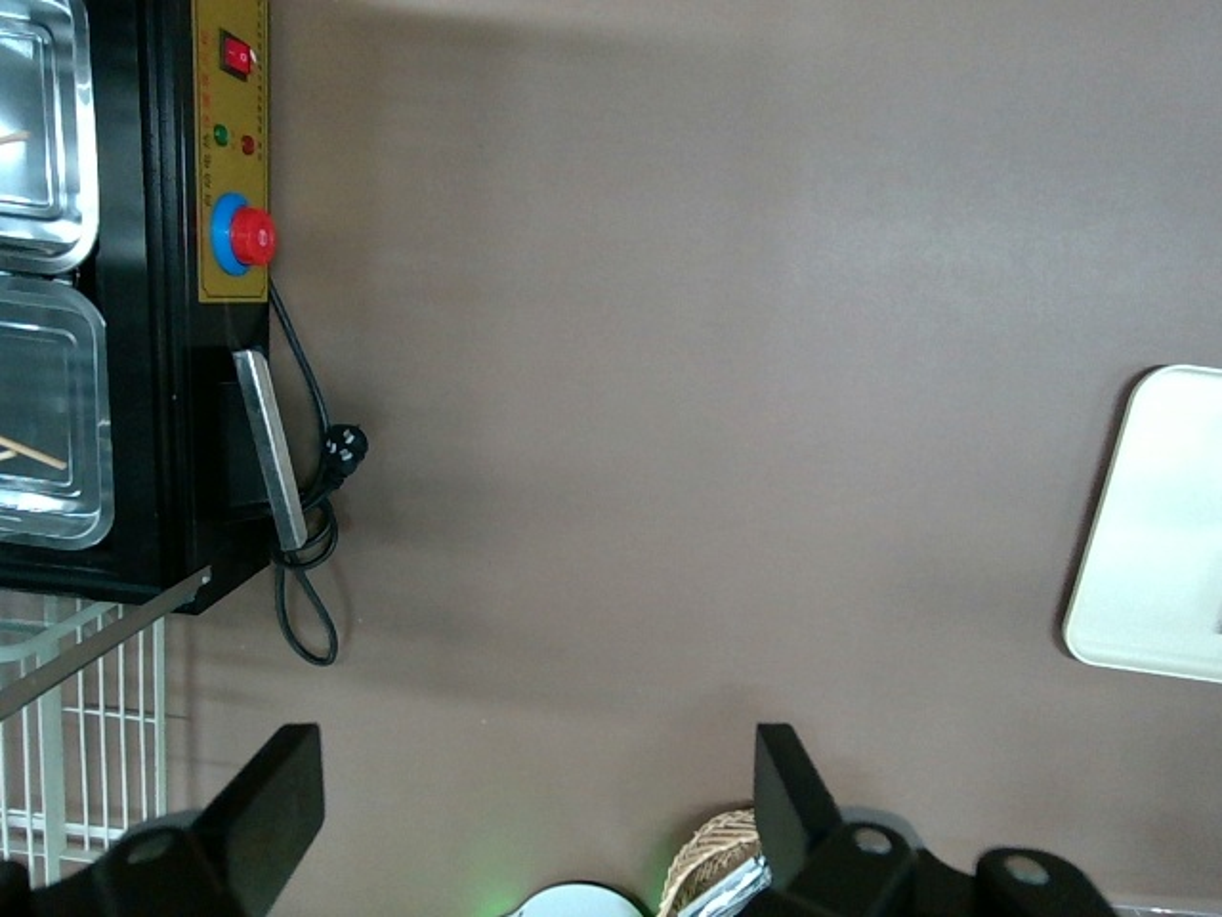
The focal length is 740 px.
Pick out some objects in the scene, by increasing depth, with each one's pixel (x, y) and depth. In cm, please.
1. clear plastic container: [56, 463], 49.6 cm
2. white plastic tray: [1146, 597], 60.8 cm
3. wicker basket: [716, 849], 65.0 cm
4. white wire basket: [83, 763], 70.7 cm

